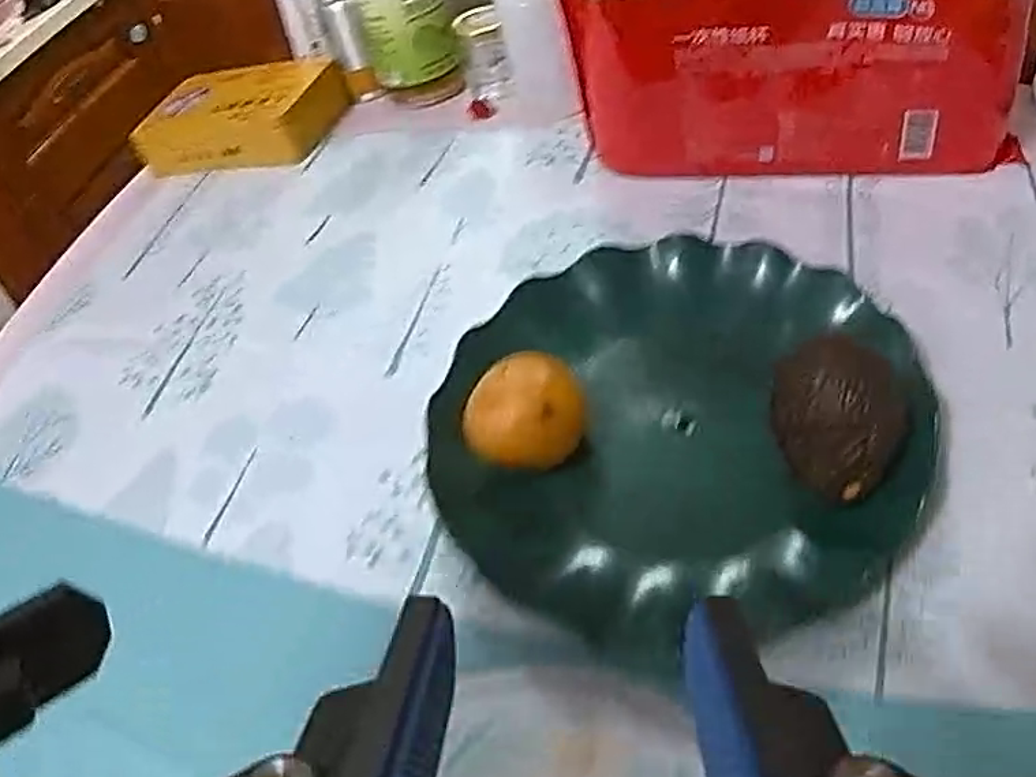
> If the orange at [524, 410] were shoved sideways into the dark avocado, which side of the orange at [524, 410] would take the hit, right or left, as the camera sees it?
right
> Which way, leftward or rightward in the camera's view, must the orange at [524, 410] be slid to knock into the dark avocado?
rightward
